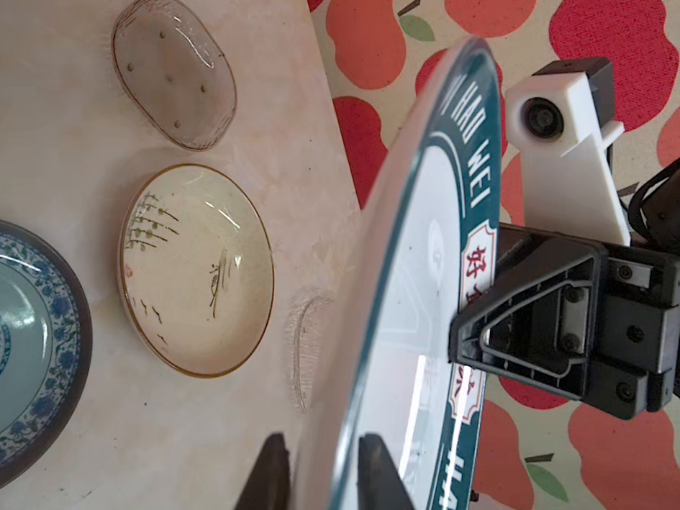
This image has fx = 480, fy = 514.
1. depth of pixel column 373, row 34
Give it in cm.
76.1
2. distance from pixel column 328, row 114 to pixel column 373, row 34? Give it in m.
0.156
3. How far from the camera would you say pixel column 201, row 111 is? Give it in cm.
49.9
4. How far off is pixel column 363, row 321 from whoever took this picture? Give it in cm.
8.3
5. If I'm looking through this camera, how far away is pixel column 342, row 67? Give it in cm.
79.9
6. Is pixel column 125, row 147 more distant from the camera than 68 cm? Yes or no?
No.
